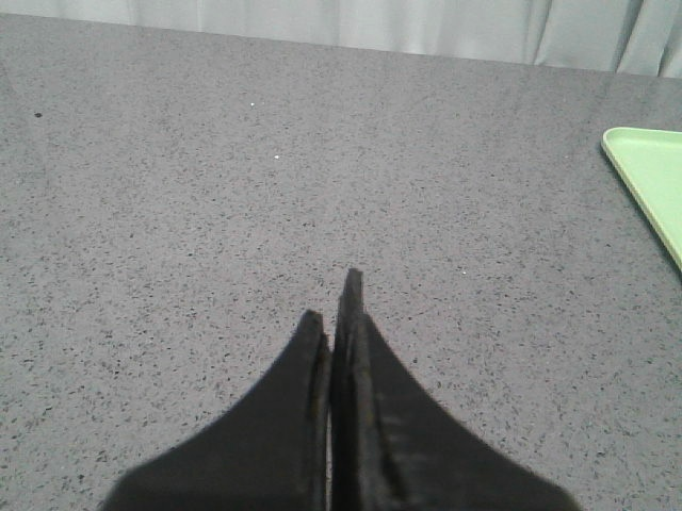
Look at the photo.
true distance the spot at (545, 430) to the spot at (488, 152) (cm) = 29.2
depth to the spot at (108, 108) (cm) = 52.0
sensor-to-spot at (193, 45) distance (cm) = 65.4
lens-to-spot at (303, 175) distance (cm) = 46.0
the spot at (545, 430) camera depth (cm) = 28.9
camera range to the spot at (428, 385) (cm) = 30.5
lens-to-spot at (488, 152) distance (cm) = 51.2
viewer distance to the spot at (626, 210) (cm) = 45.4
